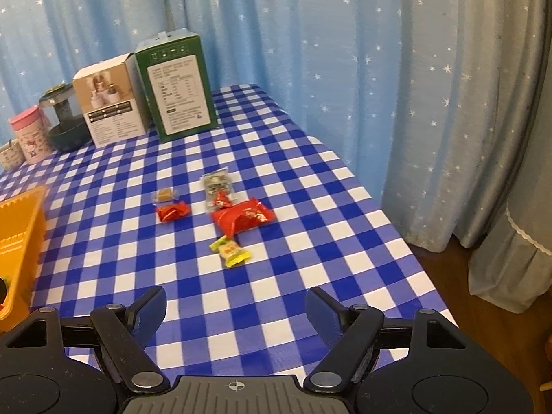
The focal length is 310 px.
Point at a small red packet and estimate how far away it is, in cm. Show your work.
Pixel: (251, 213)
Opposite edges: (218, 227), (265, 207)
Size in the image = √((265 − 218)² + (227 − 207)²) = 51 px
Actual size ≈ 6.8 cm
Distance = focal length × actual size ÷ size in the image = 310 × 6.8 ÷ 51 = 41.3 cm
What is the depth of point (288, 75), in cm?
83.8
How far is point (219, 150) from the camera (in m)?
0.546
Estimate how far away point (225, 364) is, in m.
0.268
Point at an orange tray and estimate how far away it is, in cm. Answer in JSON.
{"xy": [0, 241], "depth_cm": 45.8}
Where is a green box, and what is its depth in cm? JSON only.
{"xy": [167, 61], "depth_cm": 50.4}
